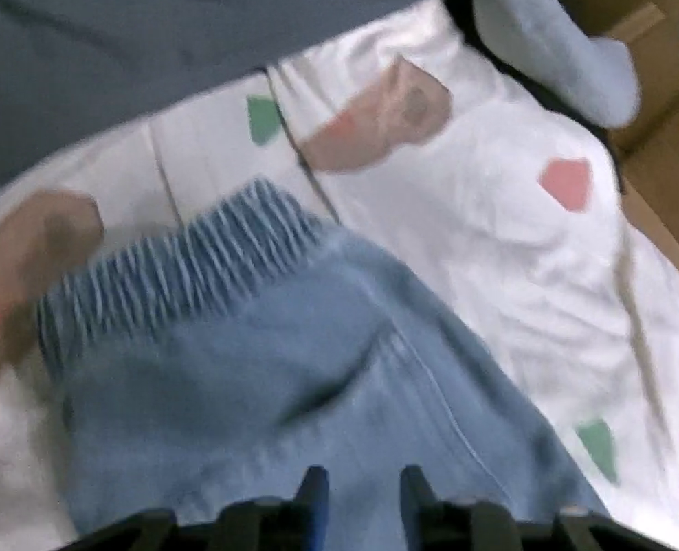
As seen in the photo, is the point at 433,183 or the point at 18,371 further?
the point at 433,183

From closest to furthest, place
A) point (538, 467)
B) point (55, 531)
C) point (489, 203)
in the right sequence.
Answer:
point (55, 531) < point (538, 467) < point (489, 203)

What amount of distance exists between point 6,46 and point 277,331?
24.7 cm

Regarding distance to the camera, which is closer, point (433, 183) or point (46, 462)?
point (46, 462)

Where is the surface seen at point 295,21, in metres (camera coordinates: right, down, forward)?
(-0.037, -0.206, 0.374)

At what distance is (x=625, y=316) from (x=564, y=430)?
0.149 metres

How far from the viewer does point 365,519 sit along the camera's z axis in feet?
0.727

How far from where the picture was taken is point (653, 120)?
54.6 centimetres

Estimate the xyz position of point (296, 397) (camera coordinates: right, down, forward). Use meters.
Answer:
(-0.019, 0.053, 0.221)

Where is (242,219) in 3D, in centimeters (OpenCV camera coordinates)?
(-4.6, -2.7, 24.0)

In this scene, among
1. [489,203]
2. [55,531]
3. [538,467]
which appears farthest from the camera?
[489,203]

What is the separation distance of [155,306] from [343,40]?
0.987 feet

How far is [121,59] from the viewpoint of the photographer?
302 mm

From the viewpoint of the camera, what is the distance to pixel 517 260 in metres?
0.381

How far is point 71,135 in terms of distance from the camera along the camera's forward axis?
0.319m

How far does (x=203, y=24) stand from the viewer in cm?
32.9

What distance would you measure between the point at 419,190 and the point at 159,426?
0.269 metres

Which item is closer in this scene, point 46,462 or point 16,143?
point 46,462

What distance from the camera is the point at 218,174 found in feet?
1.144

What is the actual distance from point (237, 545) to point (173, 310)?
14.9 centimetres

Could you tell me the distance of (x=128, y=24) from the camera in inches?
11.24

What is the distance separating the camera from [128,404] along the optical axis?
0.196 m

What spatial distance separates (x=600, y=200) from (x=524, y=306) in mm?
165
